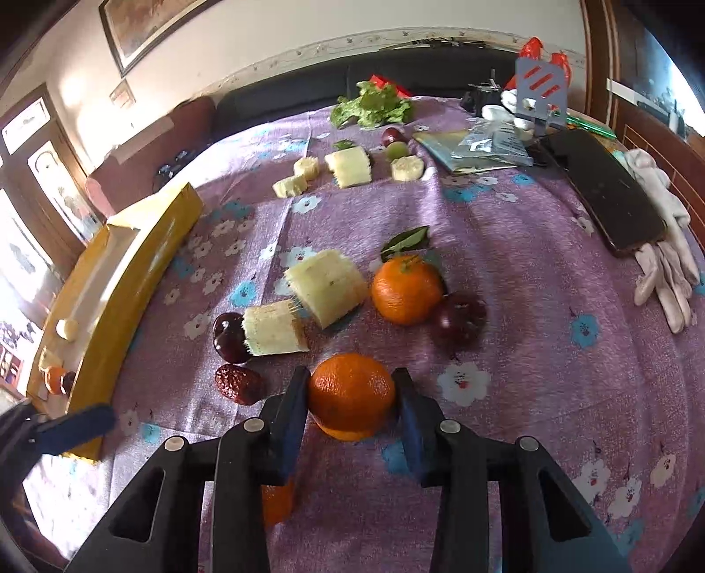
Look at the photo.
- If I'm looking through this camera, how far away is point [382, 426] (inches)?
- Roughly 4.0 in.
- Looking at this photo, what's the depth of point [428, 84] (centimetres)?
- Roughly 86.9 cm.
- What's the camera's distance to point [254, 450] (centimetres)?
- Roughly 6.7 cm.
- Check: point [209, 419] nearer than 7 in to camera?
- Yes.
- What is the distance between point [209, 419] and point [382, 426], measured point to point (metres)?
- Roughly 0.099 m.
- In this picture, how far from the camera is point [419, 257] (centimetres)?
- Roughly 12.9 cm.
